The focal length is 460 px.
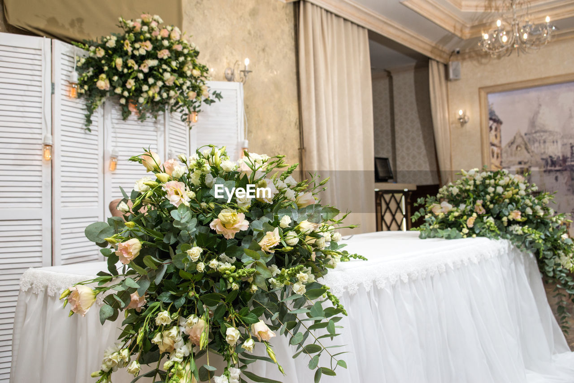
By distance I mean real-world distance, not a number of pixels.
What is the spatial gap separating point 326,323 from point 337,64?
15.6ft

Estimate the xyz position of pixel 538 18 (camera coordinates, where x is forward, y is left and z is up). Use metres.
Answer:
(6.20, -3.41, 2.35)

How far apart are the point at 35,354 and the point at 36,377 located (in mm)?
78

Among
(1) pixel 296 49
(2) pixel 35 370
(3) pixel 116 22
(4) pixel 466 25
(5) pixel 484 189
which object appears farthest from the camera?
(4) pixel 466 25

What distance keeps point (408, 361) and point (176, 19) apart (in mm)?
3440

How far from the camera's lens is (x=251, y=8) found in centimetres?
473

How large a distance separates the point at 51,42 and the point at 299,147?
8.95 feet

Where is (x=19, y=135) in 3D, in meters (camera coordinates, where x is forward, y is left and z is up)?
(2.96, 1.73, 0.36)

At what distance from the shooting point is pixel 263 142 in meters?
4.75

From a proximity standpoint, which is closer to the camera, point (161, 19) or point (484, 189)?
point (484, 189)

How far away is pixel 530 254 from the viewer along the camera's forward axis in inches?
114

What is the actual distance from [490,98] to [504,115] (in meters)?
0.34

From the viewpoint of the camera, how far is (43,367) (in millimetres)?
1548

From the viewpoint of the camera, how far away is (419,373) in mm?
1718

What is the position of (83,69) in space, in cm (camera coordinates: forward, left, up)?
(324, 144, 86)

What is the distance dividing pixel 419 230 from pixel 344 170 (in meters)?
2.61

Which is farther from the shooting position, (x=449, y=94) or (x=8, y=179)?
(x=449, y=94)

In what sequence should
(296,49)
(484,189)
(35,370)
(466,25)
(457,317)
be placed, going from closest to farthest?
(35,370), (457,317), (484,189), (296,49), (466,25)

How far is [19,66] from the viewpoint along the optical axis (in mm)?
2977

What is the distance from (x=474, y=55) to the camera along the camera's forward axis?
7344mm

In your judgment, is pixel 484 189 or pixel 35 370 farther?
pixel 484 189

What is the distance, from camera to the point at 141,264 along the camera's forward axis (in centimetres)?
106

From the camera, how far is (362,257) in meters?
1.50
